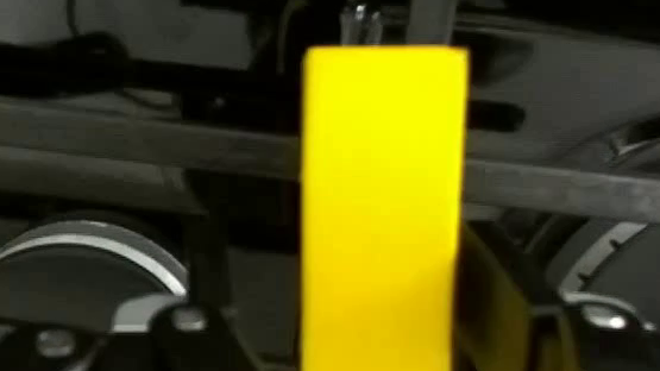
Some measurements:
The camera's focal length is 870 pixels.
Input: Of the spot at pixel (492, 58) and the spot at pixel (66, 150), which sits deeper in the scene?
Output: That would be the spot at pixel (492, 58).
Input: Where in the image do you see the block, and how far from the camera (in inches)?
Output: (387, 251), 6.5 in
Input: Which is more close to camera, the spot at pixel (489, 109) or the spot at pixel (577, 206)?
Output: It's the spot at pixel (577, 206).
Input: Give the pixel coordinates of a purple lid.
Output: There isn't a purple lid in this view.
